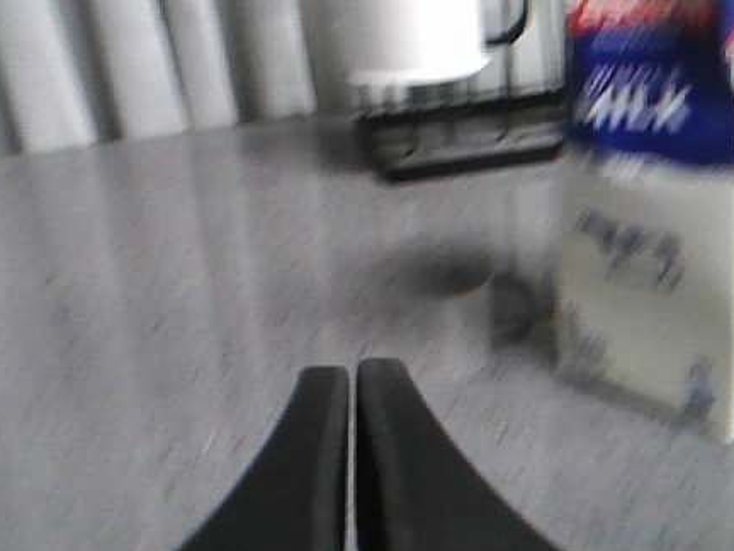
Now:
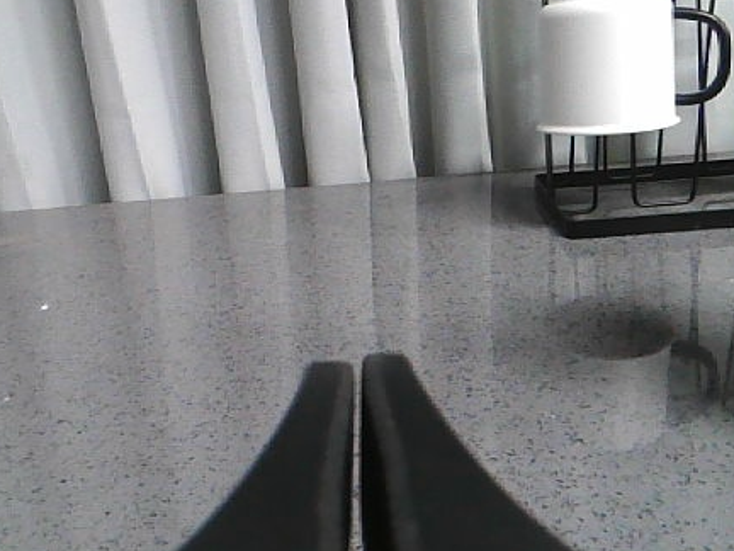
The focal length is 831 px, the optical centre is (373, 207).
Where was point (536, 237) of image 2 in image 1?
[358, 183]
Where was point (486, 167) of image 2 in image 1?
[305, 111]
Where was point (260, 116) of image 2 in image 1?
[56, 67]
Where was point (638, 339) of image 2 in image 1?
[455, 290]
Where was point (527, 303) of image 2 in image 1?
[354, 253]
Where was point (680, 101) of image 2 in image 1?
[487, 40]
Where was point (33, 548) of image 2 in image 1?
out of view
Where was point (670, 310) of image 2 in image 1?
[485, 256]
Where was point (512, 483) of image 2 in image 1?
hidden
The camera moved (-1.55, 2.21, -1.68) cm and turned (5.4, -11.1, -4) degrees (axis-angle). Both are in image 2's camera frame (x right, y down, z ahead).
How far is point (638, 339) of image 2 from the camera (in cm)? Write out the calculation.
In image 1: (455, 290)
Lens distortion: small
Corrected for the turn = (455, 290) rotated by (-5.4, 11.1, 4) degrees = (616, 387)
Parallax in y = 387 - 339 = 48 px
Pixels from centre = 387 - 207 = 180 px
Depth = (focal length * move down - pixels from centre * move ahead) / parallax = (831 * 2.21 - 180 * (-1.68)) / 48 = (1836.51 - (-302.4)) / 48 = 2138.91 / 48 = 44.6 cm
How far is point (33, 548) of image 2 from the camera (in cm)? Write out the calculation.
In image 1: out of view, so can't triangulate
Depth ≈ 31.7 cm
